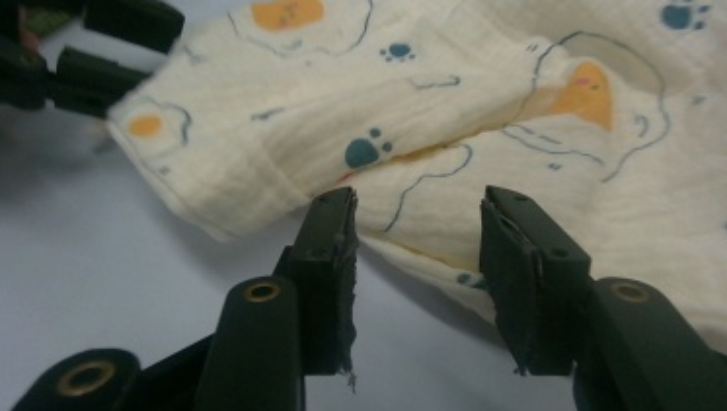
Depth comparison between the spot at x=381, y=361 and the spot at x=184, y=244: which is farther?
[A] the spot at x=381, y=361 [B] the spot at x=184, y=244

B

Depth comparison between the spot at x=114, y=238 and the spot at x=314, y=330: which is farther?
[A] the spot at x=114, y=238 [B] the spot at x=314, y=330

A

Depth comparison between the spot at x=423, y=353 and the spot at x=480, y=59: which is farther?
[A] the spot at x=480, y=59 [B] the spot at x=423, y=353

A

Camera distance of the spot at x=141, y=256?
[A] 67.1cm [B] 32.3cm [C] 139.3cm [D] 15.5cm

D

